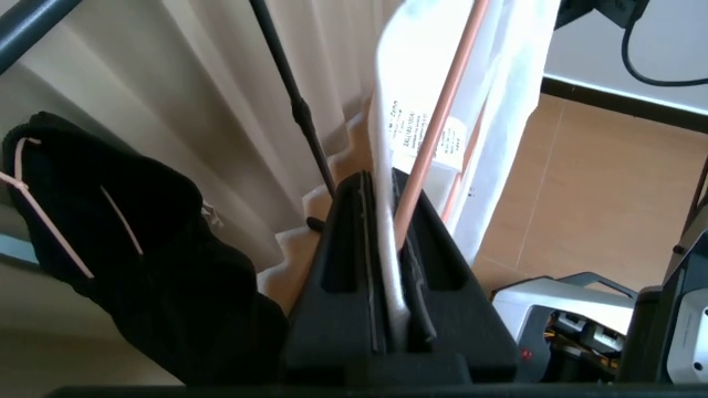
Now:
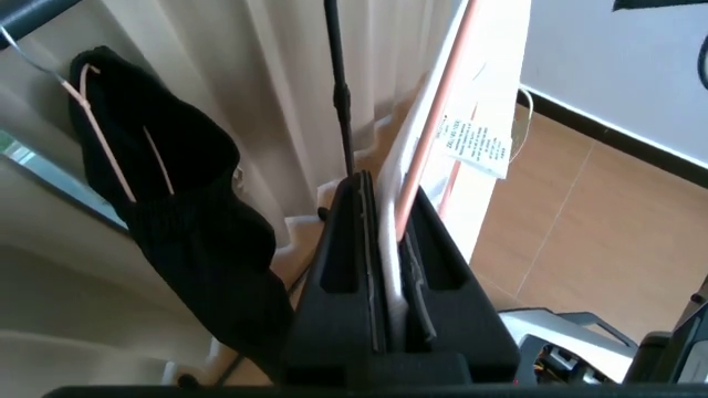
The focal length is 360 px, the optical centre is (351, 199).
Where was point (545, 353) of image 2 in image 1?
[554, 319]
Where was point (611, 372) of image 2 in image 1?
[619, 326]
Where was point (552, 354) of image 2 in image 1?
[560, 319]
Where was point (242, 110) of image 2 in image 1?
[206, 141]
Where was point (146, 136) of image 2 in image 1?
[103, 196]
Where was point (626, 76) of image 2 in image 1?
[582, 33]
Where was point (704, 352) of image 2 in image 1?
[694, 303]
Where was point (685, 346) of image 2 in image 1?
[674, 300]
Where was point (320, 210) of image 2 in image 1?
[309, 220]
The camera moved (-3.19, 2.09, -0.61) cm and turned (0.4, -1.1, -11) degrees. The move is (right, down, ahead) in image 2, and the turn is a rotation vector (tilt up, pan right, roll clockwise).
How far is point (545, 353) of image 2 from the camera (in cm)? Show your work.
In image 1: (554, 319)
Lens distortion: small
With the camera's turn undone = (554, 319) rotated by (-0.4, 1.1, 11) degrees = (536, 361)
Parallax in x = 536 - 545 = -9 px, too small to triangulate
Estimated depth ≈ 101.6 cm
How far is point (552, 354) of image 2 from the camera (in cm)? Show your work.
In image 1: (560, 319)
Lens distortion: small
With the camera's turn undone = (560, 319) rotated by (-0.4, 1.1, 11) degrees = (542, 362)
Parallax in x = 542 - 552 = -10 px
Pixels from centre = 542 - 351 = 191 px
Depth = (focal length * move right - pixels from centre * move ahead) / parallax = (360 * (-3.19) - 191 * (-0.61)) / (-10) = (-1148.4 - (-116.51)) / (-10) = -1031.89 / (-10) = 103.2 cm
